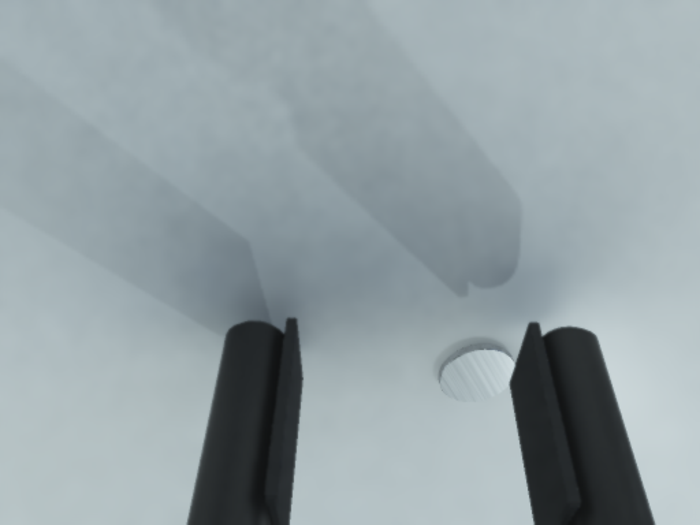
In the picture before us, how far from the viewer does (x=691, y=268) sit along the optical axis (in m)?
0.142

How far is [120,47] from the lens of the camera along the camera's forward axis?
0.329 feet

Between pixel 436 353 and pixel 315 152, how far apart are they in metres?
0.062

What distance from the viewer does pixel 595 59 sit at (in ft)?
0.359

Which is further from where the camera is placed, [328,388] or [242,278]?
[328,388]

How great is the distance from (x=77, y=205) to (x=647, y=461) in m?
0.173

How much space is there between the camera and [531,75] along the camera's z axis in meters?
0.110

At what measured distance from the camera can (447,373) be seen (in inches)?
5.99

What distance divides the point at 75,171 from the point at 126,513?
110mm

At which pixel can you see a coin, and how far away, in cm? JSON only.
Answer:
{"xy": [476, 372], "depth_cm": 15.3}

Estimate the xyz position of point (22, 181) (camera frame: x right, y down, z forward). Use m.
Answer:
(-0.059, -0.015, 0.113)

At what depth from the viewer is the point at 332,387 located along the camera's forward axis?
0.154 meters

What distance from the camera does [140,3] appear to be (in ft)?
0.317

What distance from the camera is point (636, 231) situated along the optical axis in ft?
0.439

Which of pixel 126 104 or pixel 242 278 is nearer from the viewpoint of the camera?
pixel 126 104

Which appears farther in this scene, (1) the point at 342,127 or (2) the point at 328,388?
(2) the point at 328,388

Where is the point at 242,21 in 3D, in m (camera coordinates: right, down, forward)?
(-0.017, -0.039, 0.100)

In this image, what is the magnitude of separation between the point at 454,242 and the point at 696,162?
5.0cm
